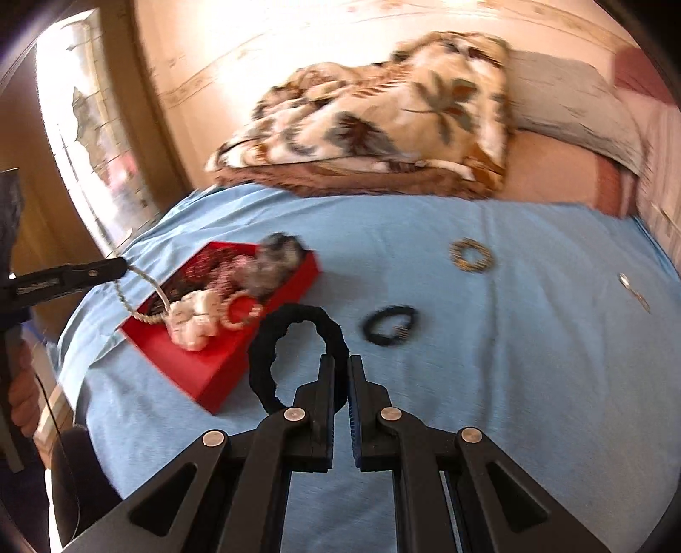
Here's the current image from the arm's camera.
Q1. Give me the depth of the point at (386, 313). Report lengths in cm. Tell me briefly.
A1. The camera is separated from the point at (386, 313) by 28.1 cm.

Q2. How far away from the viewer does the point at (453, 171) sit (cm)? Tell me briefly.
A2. The depth of the point at (453, 171) is 44.1 cm.

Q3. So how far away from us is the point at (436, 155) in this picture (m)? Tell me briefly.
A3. The z-distance from the camera to the point at (436, 155) is 0.439 m.

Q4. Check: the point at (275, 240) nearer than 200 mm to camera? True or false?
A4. False

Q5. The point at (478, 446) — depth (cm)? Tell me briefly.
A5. The point at (478, 446) lies at roughly 5.9 cm from the camera.

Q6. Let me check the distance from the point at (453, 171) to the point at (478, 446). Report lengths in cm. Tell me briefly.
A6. Going straight from the point at (453, 171) to the point at (478, 446) covers 51.5 cm.

